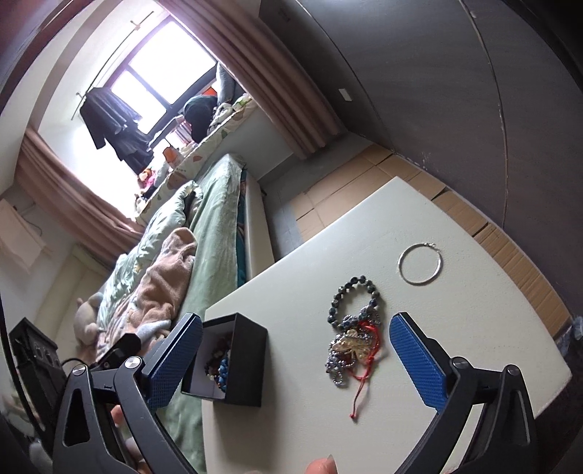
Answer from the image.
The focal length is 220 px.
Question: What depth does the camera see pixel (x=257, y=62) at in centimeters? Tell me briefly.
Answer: The range from the camera to pixel (x=257, y=62) is 103.1 centimeters.

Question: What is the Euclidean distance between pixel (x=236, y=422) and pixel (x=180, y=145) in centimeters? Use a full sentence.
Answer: Measured in 3D, the distance from pixel (x=236, y=422) to pixel (x=180, y=145) is 257.1 centimeters.

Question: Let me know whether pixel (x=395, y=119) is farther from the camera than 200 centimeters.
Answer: no

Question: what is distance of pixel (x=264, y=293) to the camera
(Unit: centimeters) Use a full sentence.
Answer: As far as I can tell, pixel (x=264, y=293) is 34.7 centimeters from the camera.

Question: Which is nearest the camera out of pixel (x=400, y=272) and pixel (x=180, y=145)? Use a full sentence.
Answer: Between pixel (x=400, y=272) and pixel (x=180, y=145), the one that comes first in depth is pixel (x=400, y=272).

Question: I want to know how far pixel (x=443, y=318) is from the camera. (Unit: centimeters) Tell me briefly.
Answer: Pixel (x=443, y=318) sits 16.8 centimeters from the camera.

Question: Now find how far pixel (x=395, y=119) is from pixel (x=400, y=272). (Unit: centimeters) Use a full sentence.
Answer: The vector from pixel (x=400, y=272) to pixel (x=395, y=119) has a length of 86.2 centimeters.

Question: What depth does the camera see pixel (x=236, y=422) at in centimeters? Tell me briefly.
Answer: In camera coordinates, pixel (x=236, y=422) has a depth of 22.5 centimeters.

